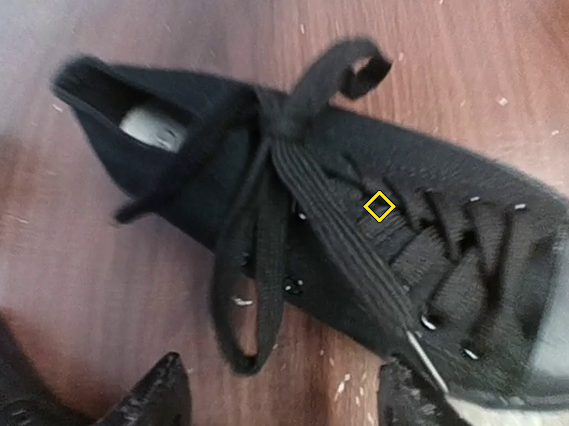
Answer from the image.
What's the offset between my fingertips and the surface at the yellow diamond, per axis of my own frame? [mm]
30 right, 34 up, 36 forward

